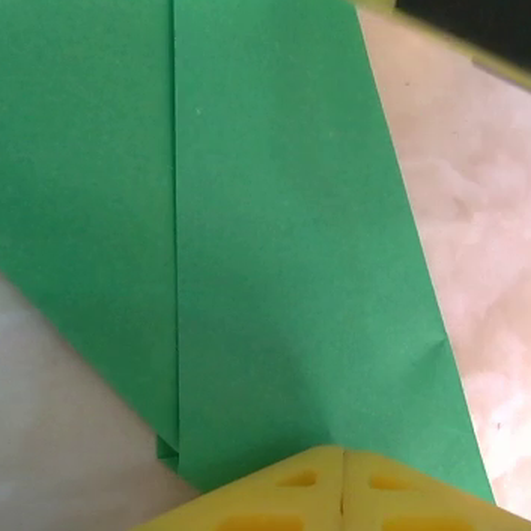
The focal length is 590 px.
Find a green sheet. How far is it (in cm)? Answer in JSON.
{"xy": [232, 268], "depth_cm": 8.4}
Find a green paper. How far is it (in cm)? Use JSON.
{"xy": [18, 18], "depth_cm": 6.8}
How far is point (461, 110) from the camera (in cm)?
10.8
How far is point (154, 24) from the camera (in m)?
0.076
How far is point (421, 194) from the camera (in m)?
0.104
